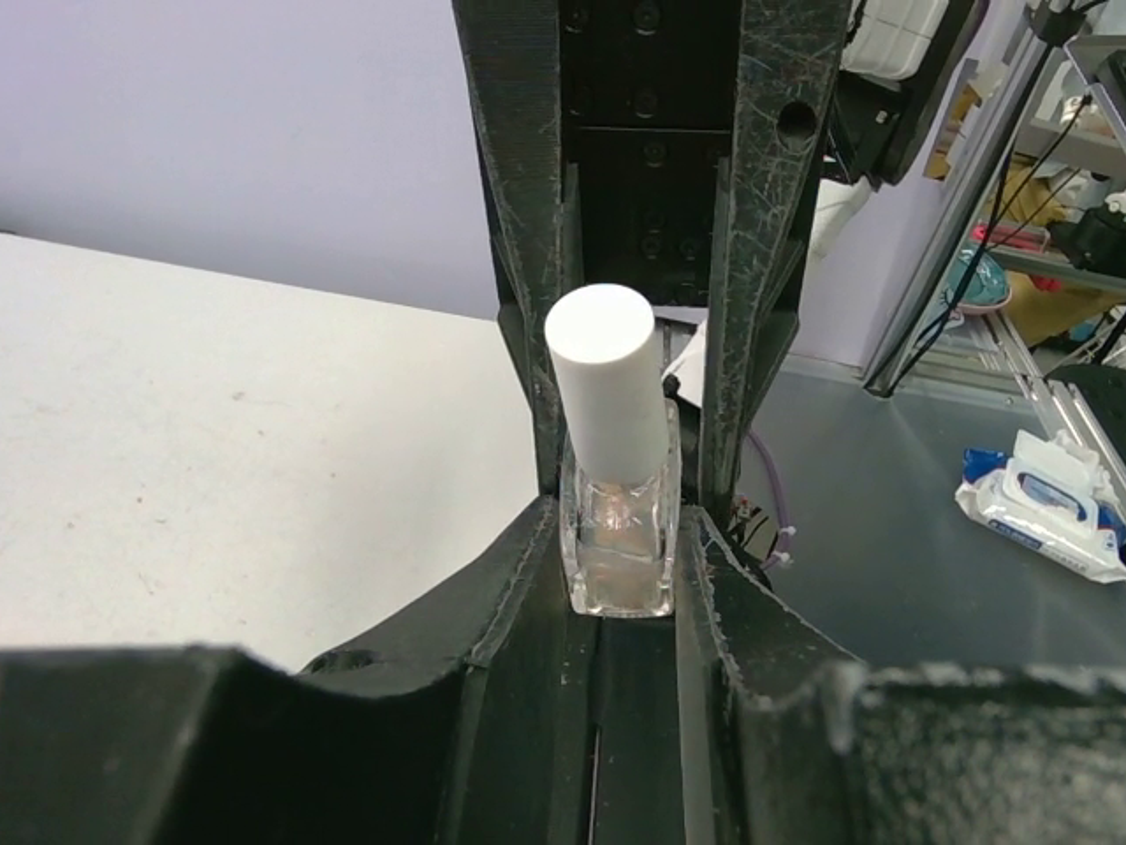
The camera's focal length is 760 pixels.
Question: For moving the white cylindrical cap at (599, 324) to the bottle, state the direction in the image: up or down.
Answer: down

Question: Is the white cylindrical cap at (599, 324) too wide relative to a 30 mm gripper opening? (Y/N)
Answer: N

